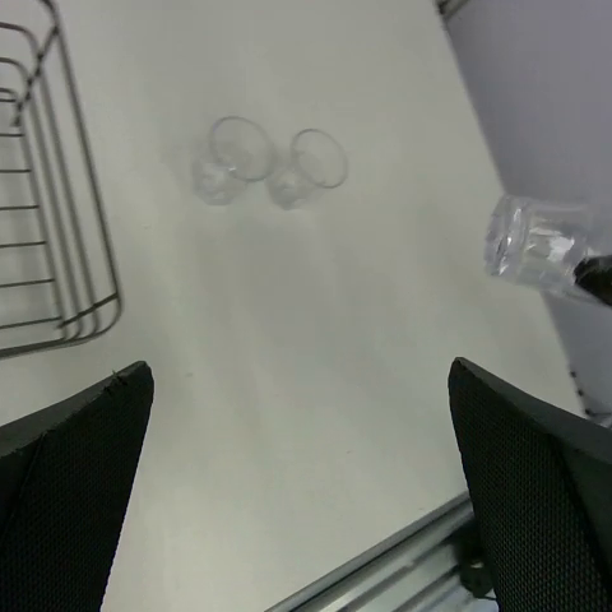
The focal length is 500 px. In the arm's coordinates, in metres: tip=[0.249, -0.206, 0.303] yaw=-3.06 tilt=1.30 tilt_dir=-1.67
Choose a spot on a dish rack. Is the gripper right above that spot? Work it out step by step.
Dish rack: at (1, 270)
Where the gripper would land: (99, 448)
Offset right in the image ≈ -0.088 m
Offset up in the image ≈ 0.126 m
Image right, in the arm's axes = (cos(yaw), sin(yaw)) = (cos(-3.06), sin(-3.06)) = (-0.997, -0.082)
Image up, in the arm's axes = (-sin(yaw), cos(yaw)) = (0.082, -0.997)
Move = offset right · image right + offset up · image up = -0.088 · (-0.997, -0.082) + 0.126 · (0.082, -0.997) = (0.098, -0.118) m
Target = tip + move = (0.249, -0.206) + (0.098, -0.118) = (0.347, -0.324) m
Length of the move = √(0.098² + (-0.118)²) = 0.153 m
Lined up (within 0.02 m)? 0.153 ≥ 0.02, so no
